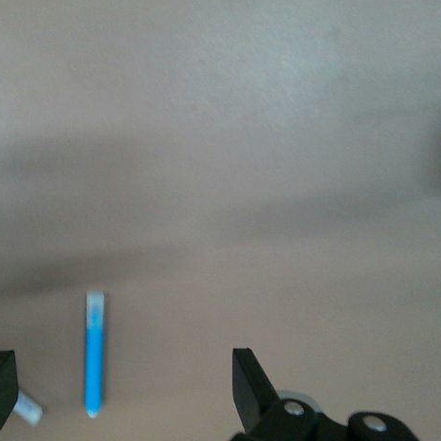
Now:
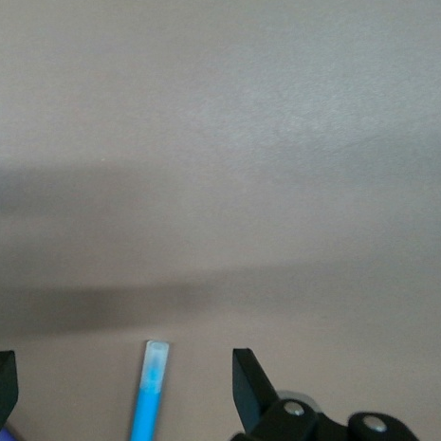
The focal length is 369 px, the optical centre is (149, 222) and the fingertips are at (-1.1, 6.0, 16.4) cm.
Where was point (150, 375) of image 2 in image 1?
[92, 318]
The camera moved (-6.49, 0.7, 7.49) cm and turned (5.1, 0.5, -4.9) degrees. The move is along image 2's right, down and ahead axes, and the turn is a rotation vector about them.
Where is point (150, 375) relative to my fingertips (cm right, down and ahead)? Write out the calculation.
Match in image 1: (92, 318)
Lens distortion: small
Without the rotation = (92, 318) rotated by (-5.1, -0.5, 4.9) degrees = (77, 349)
Shift in x = 77 − 150 = -73 px
Pixels from centre = 77 − 149 = -72 px
Depth = (focal length × move right − pixels from centre × move ahead) ÷ shift = (369 × (-6.49) − (-72) × 7.49) ÷ (-73) = (-2394.81 − (-539.28)) ÷ (-73) = -1855.53 ÷ (-73) = 25.4 cm
Right of the camera = (x − centre x) × depth ÷ focal length = (150 − 149) × 25.4 ÷ 369 = 0.1 cm
Down from the camera = (y − centre y) × depth ÷ focal length = (375 − 222) × 25.4 ÷ 369 = 10.5 cm
From the fingertips = (right, down, depth) − fingertips = (0.1, 10.5, 25.4) − (-1.1, 6.0, 16.4) = (1.2, 4.5, 9.0) cm
Between the fingers? no
